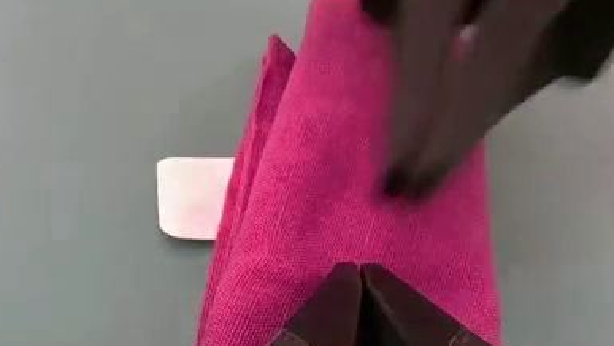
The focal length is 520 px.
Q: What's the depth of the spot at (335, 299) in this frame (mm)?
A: It's roughly 85 mm from the lens.
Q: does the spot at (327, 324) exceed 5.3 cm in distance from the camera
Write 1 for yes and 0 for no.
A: 1
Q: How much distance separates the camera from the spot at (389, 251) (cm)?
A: That's 11.7 cm.
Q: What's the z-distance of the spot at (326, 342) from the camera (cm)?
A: Close to 7.0 cm.
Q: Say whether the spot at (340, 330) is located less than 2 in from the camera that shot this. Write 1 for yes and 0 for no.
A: 0
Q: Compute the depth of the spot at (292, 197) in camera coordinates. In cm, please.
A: Approximately 12.4 cm.
